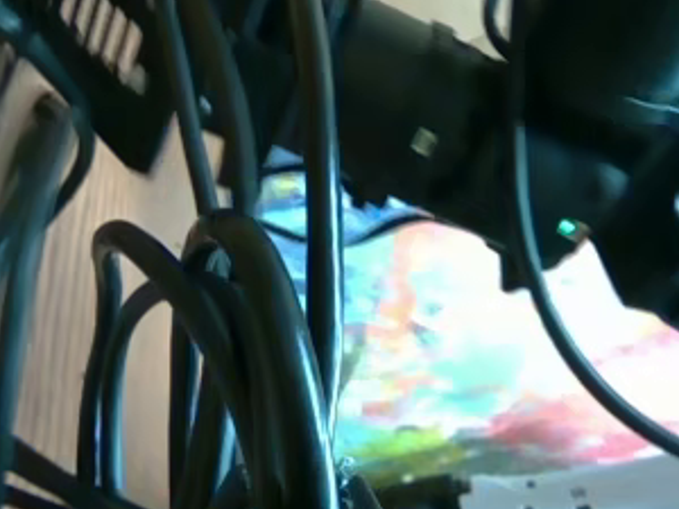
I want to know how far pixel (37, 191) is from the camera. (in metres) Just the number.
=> 0.368
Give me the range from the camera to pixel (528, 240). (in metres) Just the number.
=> 0.227
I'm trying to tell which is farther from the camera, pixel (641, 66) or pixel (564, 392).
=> pixel (564, 392)
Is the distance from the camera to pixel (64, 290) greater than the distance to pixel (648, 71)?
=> yes
